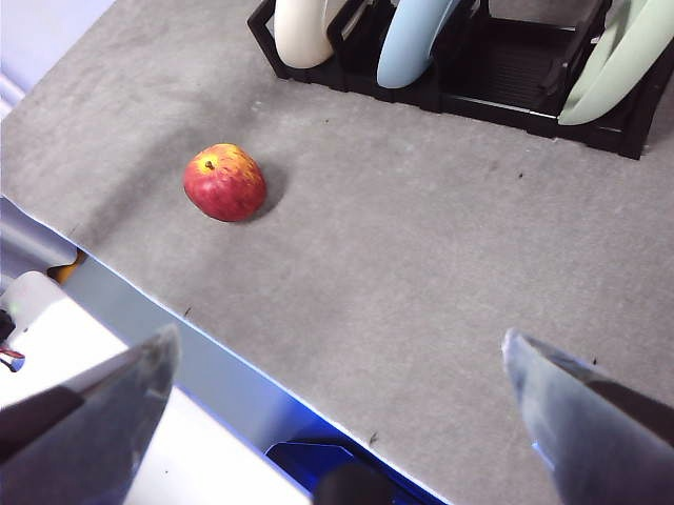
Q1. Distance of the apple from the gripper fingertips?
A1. Approx. 33.8 cm.

